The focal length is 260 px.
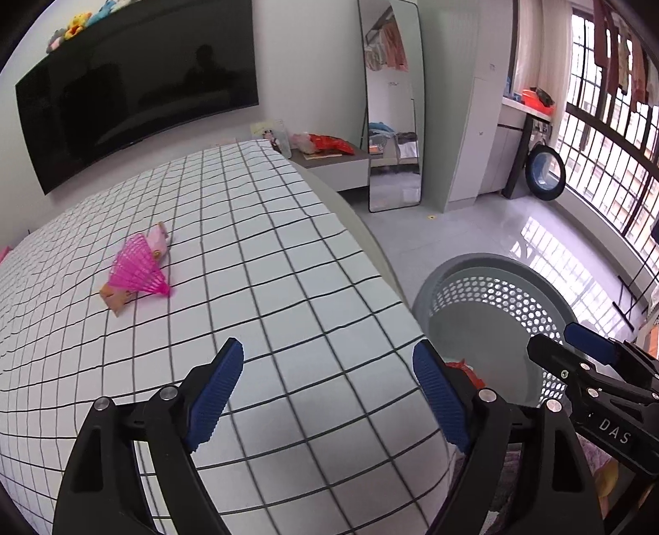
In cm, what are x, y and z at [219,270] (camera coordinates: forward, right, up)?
(26.8, -12.2, -0.3)

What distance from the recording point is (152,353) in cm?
19.2

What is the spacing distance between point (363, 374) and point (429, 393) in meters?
0.10

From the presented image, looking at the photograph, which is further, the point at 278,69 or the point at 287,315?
the point at 278,69

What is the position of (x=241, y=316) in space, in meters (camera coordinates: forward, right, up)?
(0.226, -0.082, -0.045)

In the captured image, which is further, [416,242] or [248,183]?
[416,242]

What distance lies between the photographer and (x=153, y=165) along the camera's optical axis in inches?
43.73

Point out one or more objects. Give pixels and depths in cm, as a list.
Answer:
- checked bed (253, 253): 28.5 cm
- pink fan (137, 267): 20.9 cm

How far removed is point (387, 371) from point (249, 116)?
1432 mm

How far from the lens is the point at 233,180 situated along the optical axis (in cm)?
42.4

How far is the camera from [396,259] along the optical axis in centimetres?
133.5

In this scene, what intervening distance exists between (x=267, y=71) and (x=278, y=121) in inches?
12.21

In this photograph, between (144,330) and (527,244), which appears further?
(527,244)

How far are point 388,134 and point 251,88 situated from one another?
83.7 cm

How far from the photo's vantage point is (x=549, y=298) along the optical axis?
0.28m

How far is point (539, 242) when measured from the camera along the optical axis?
4.933 feet

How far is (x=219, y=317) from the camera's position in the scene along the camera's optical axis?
22.5cm

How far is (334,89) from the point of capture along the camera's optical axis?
1236mm
